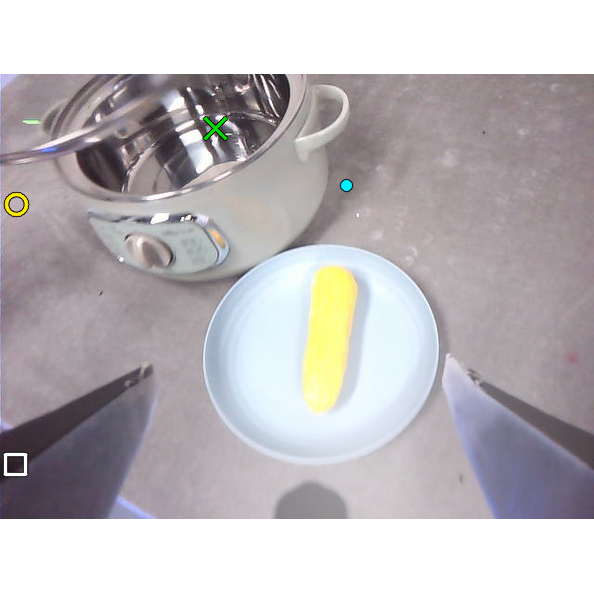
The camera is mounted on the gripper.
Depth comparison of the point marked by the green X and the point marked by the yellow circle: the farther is the point marked by the yellow circle.
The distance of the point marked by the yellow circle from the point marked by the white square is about sixty-one centimetres.
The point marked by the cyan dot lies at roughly forty-eight centimetres from the camera.
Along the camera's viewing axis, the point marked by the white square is seven centimetres out.
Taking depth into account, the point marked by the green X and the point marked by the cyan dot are sixteen centimetres apart.
